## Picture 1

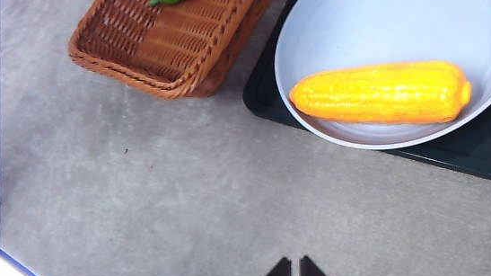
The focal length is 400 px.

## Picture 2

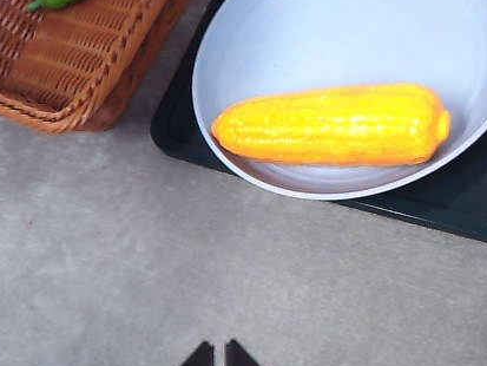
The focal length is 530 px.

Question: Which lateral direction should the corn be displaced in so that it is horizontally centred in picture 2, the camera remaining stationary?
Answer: left

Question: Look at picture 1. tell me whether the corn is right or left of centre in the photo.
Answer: right

